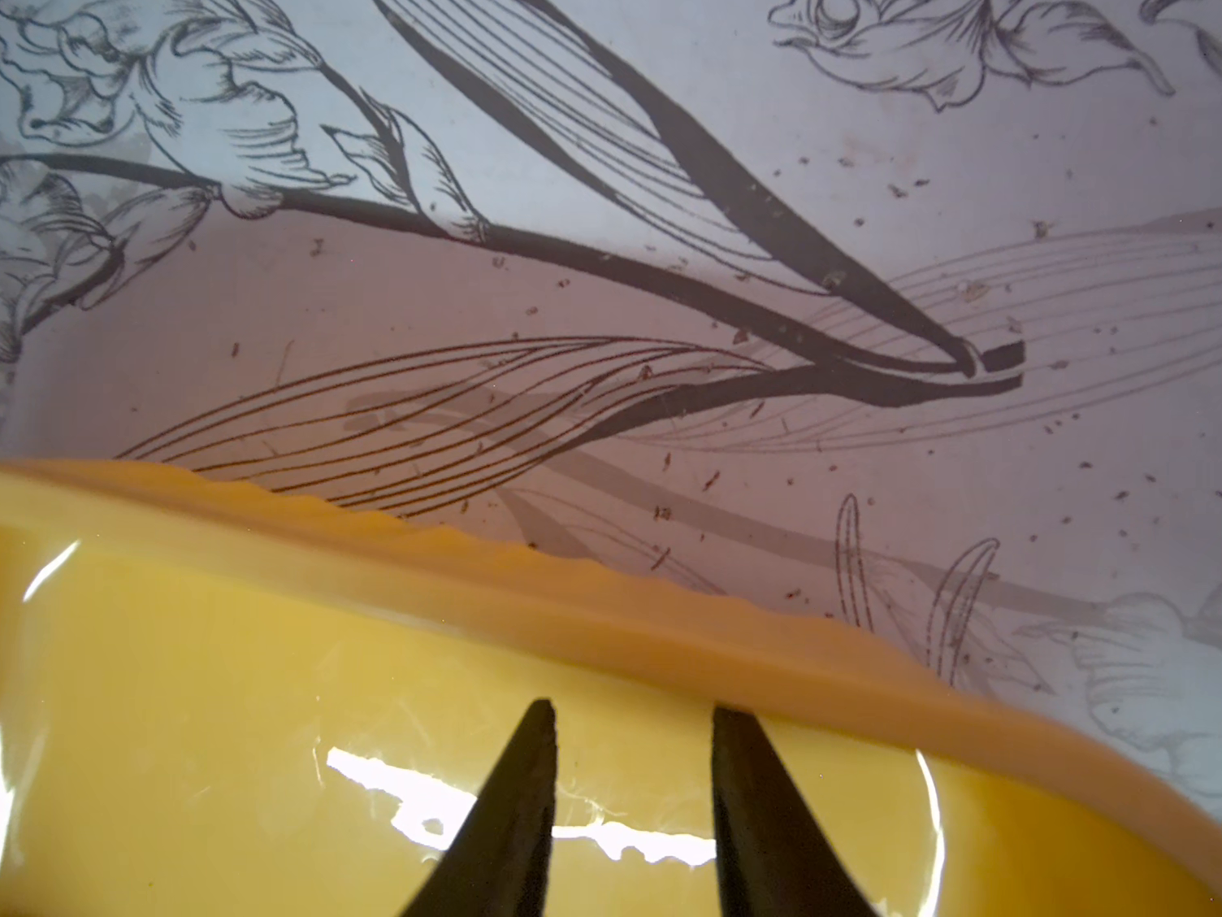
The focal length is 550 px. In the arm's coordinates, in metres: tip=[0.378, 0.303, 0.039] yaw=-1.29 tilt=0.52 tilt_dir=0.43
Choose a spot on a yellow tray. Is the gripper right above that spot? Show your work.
Yellow tray: pixel (207, 691)
Going straight down, the gripper lands at: (647, 676)
Error right in the image ≈ -0.102 m
Error up in the image ≈ -0.008 m
Image right, in the arm's axes = (cos(yaw), sin(yaw)) = (cos(-1.29), sin(-1.29)) = (0.277, -0.961)
Image up, in the arm's axes = (-sin(yaw), cos(yaw)) = (0.961, 0.277)
Move = error right × image right + error up × image up = -0.102 × (0.277, -0.961) + (-0.008) × (0.961, 0.277) = (-0.036, 0.096) m
Goal = tip + move = (0.378, 0.303) + (-0.036, 0.096) = (0.342, 0.399) m
Length of the move = √((-0.036)² + 0.096²) = 0.103 m
Lined up (within 0.02 m)? 0.103 ≥ 0.02, so no
